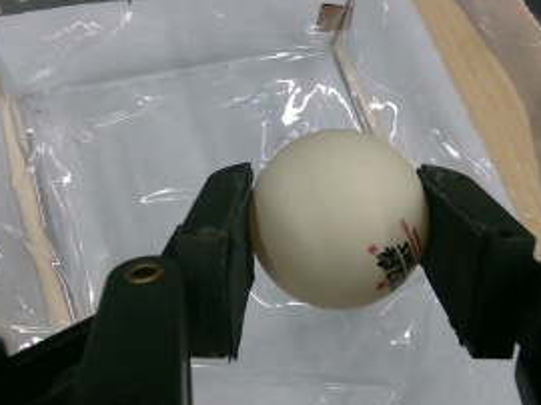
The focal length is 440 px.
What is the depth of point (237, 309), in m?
0.079
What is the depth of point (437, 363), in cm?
29.1
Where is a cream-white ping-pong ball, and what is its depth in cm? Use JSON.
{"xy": [339, 217], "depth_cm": 7.9}
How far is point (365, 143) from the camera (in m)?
0.092
